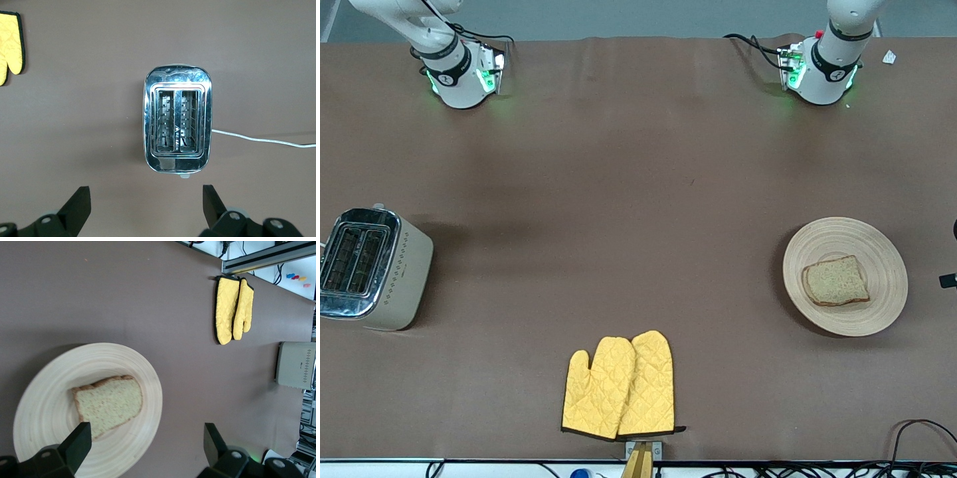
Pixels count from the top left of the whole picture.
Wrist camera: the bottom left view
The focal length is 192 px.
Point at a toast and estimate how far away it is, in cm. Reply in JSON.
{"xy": [109, 401], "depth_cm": 40.1}
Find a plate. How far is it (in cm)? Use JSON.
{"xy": [45, 409], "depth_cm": 33.2}
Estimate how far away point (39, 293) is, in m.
0.329
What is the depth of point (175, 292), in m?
0.529
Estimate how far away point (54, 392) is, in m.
0.336
